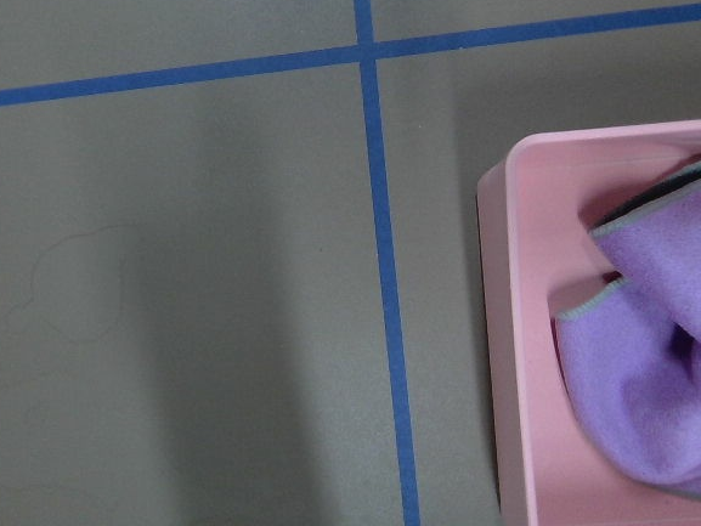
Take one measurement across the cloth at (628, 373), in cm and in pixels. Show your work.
Actual size ≈ 16.0 cm
Edge pixels: (628, 202), (628, 475)
Size in pixels = 475 - 202 = 273 px
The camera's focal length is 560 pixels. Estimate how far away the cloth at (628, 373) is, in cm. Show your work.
Depth = focal length × actual size / size in pixels = 560 × 16.0 / 273 = 32.8 cm
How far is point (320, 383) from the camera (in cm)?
35.4
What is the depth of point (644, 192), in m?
0.331
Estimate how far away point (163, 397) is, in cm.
36.2
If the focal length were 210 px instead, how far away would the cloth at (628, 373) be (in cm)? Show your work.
Depth = focal length × actual size / size in pixels = 210 × 16.0 / 273 = 12.3 cm
